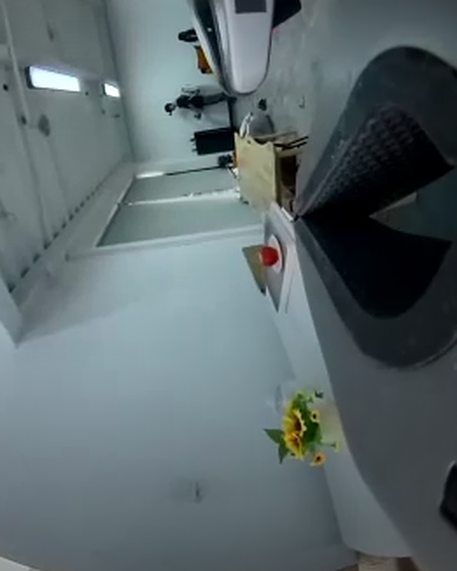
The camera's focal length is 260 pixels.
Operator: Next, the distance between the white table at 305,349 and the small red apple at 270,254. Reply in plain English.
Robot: roughly 1.3 ft
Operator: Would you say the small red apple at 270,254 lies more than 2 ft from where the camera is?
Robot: yep
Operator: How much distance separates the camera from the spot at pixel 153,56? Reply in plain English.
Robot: The camera is 12.6 ft from the spot at pixel 153,56.
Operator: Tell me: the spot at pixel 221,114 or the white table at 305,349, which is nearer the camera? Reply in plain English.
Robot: Should be the white table at 305,349.
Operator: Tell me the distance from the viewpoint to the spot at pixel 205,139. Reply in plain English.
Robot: Approximately 16.4 ft.
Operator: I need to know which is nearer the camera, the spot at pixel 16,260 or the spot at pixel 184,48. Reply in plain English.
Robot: It looks like the spot at pixel 16,260 is nearer.
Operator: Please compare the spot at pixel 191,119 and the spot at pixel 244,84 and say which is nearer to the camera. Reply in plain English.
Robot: It's the spot at pixel 244,84.
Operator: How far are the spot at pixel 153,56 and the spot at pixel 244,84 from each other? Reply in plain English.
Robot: It's about 19.3 ft.
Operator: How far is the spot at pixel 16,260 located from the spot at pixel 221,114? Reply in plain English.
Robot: They're about 15.8 ft apart.
